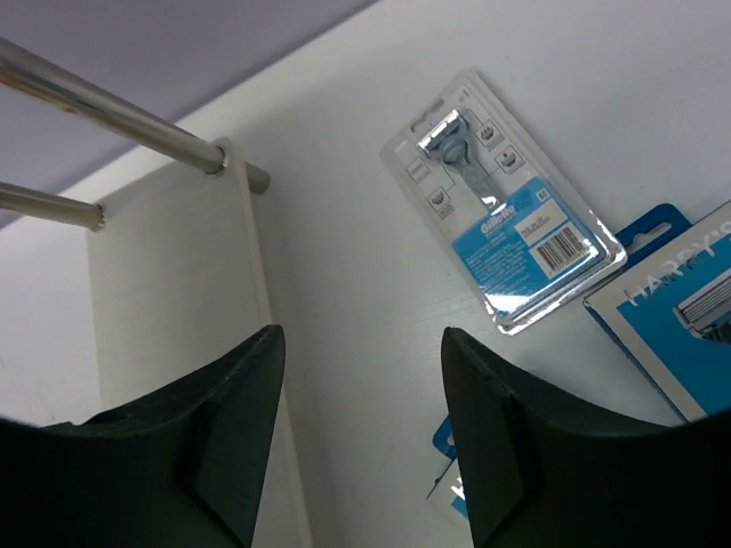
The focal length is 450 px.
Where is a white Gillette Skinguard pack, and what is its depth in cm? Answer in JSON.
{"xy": [531, 244], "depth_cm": 31.4}
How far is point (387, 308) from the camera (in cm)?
38.6
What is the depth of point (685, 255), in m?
0.276
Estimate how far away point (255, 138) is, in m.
0.467
